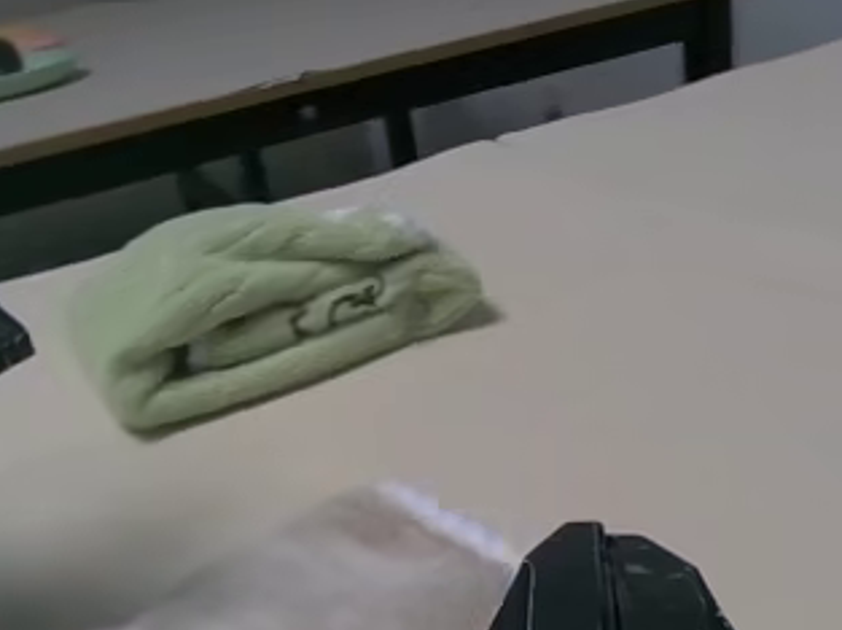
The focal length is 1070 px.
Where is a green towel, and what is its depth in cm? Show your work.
Position in the image: (224, 308)
Edge pixels: (79, 355), (428, 238)
Size in the image = √((428 − 79)² + (355 − 238)²) = 368 px
Actual size ≈ 16.4 cm
Depth = focal length × actual size / size in the image = 1070 × 16.4 / 368 = 47.7 cm
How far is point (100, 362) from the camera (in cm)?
45.0
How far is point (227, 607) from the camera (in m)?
0.316
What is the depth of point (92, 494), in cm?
40.1
